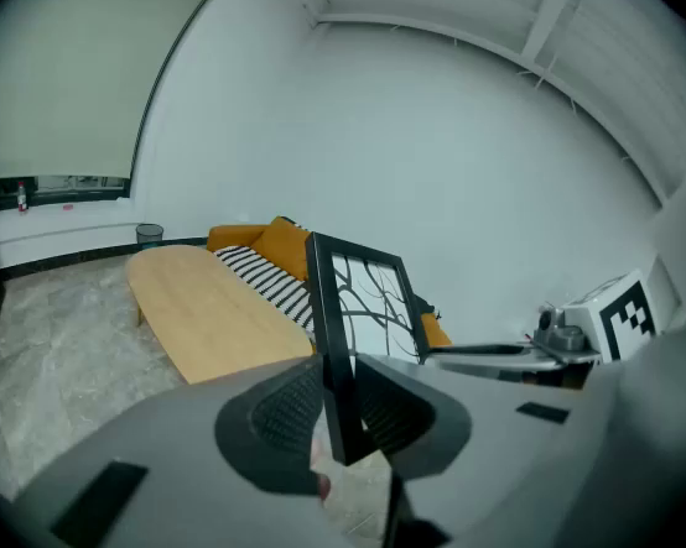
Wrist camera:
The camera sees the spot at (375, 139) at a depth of 49.5 inches.
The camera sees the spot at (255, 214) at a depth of 68.1 inches.
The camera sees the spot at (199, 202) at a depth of 56.8 inches.
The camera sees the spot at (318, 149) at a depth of 54.9 inches.
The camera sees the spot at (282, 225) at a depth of 56.5 inches.
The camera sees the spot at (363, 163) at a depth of 52.0 inches.
